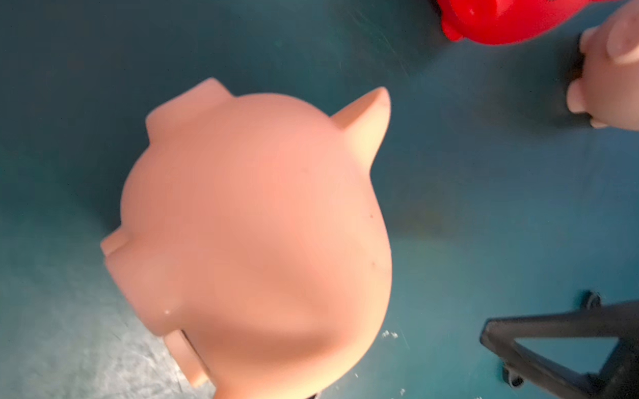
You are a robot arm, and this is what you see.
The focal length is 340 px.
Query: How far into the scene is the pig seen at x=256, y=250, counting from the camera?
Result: 3.9 inches.
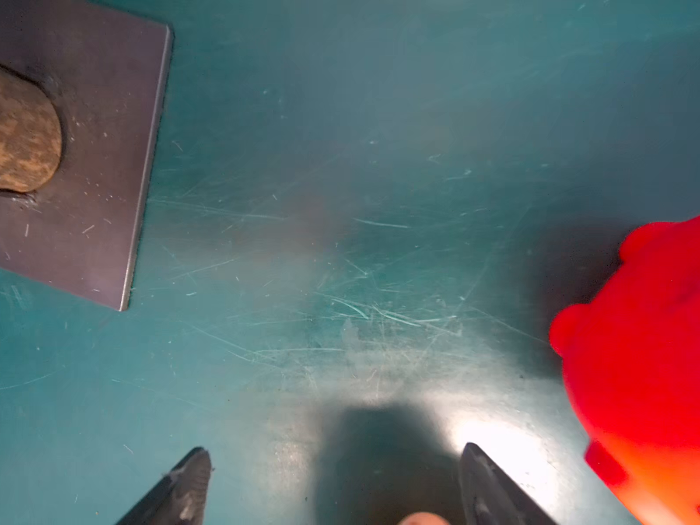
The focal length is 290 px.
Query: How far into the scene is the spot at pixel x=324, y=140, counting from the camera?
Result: 6.1 inches.
